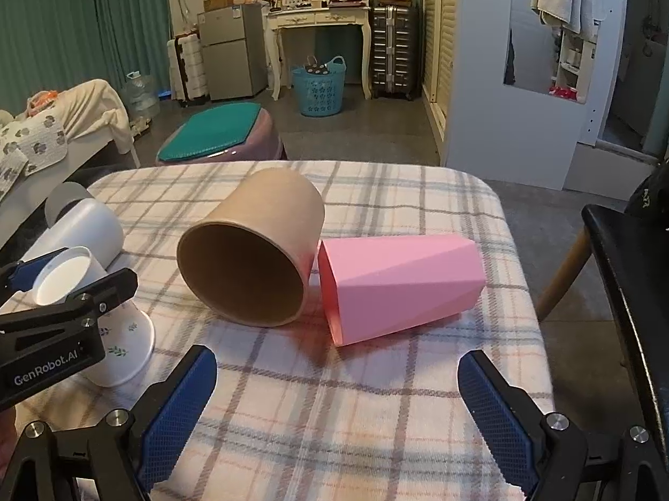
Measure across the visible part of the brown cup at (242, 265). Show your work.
Real size: about 11.1 cm
Endpoints: (230, 319), (265, 169)
Size in pixels = sqrt((265 - 230)^2 + (319 - 169)^2) = 154 px
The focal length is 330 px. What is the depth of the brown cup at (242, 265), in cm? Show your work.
Depth = focal length * real size / size in pixels = 330 * 11.1 / 154 = 23.8 cm
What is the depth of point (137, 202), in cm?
35.7
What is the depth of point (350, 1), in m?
1.744
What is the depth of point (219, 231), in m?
0.223
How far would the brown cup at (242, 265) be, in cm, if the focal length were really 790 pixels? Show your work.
Depth = focal length * real size / size in pixels = 790 * 11.1 / 154 = 56.9 cm
